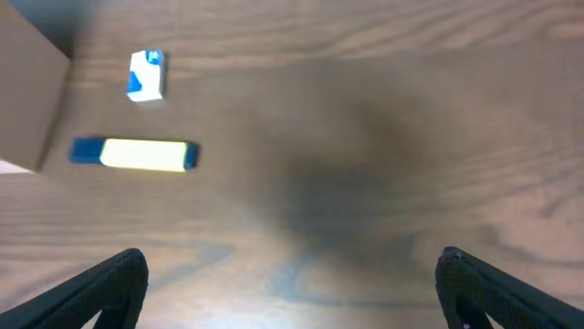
1. Could you estimate how far the white-blue eraser is from the camera?
0.298 m or so.
2. From this photo, how wide is the white-blue eraser?
Around 0.035 m across.
3. I want to know how far the yellow-blue marker is from the camera.
Its depth is about 0.270 m.
4. If I drew a straight line from the yellow-blue marker @ (135, 154) to the white-blue eraser @ (144, 75), how long would it be?
About 0.086 m.
